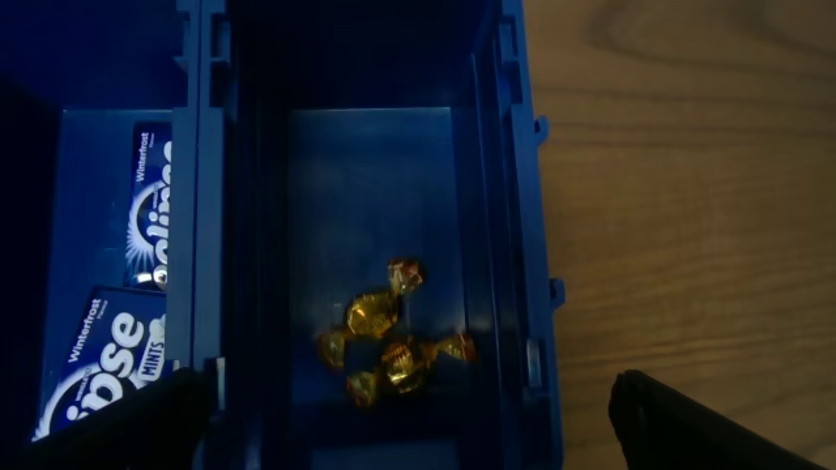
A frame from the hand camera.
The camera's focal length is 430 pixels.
Question: By how much, and which way, is the tray near <508, 196> off to the side of the gripper? Write numbers in words.
Answer: three centimetres to the right

Question: How far off is the tray near <508, 196> from whoever took this picture? Write numbers in words.
Answer: fourteen centimetres

